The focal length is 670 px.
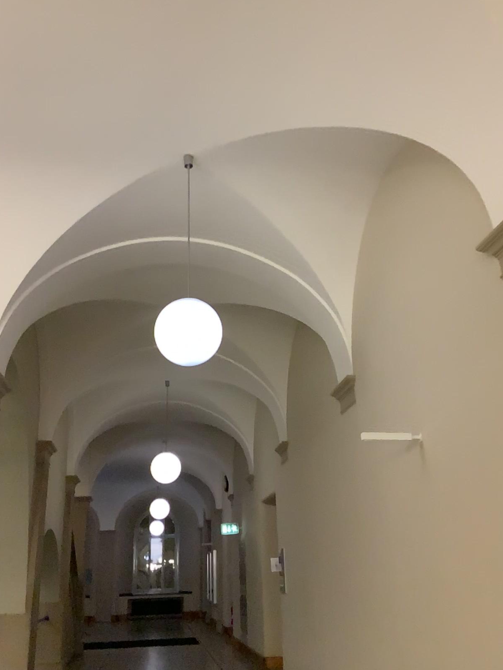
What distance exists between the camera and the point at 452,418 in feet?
14.0

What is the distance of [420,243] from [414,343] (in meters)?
0.73

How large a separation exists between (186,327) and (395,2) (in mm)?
2390

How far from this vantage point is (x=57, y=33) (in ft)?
13.3

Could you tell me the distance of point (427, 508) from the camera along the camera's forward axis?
458cm

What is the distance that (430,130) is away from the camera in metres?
4.09

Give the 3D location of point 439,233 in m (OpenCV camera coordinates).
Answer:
(1.27, -0.68, 4.45)

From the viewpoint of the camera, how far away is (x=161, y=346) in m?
4.74

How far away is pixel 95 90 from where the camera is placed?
14.9ft

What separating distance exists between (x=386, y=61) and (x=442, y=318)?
166 cm

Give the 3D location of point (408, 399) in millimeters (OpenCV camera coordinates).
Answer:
(1162, 478, 4932)

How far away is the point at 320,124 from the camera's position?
4.67 metres

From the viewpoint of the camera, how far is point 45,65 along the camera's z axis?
4279 mm

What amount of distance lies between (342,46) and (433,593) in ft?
11.6

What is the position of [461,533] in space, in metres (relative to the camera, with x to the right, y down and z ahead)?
(1.29, 1.22, 4.11)

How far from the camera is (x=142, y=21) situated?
3976 millimetres

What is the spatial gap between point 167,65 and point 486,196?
7.26 feet
